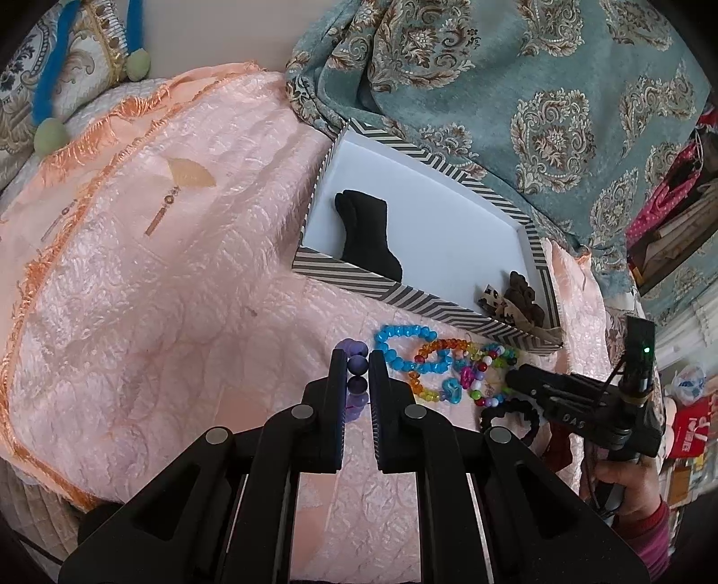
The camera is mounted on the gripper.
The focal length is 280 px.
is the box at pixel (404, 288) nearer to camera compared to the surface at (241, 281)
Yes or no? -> no
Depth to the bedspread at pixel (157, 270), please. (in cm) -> 17.8 centimeters, roughly.
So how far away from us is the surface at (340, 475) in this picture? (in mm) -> Roughly 160 millimeters.
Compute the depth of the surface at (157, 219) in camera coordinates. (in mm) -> Close to 197 millimeters.
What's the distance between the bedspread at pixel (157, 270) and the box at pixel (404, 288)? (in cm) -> approx 19.7 centimeters
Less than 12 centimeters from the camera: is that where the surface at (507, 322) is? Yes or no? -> no
